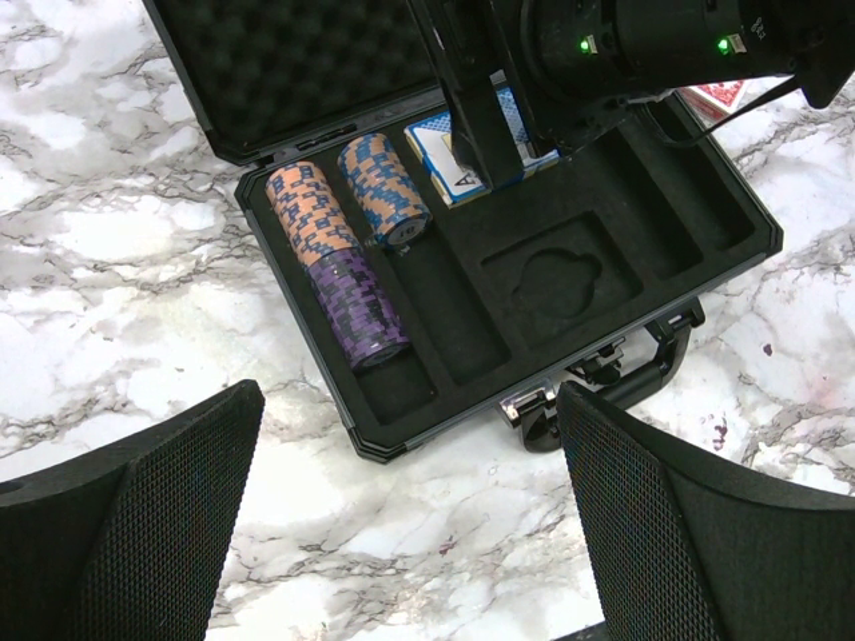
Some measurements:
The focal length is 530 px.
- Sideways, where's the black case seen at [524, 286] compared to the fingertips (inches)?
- Roughly 2.7 inches to the right for the black case seen at [524, 286].
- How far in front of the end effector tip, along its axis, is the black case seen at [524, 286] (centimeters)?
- 16.8 centimeters.
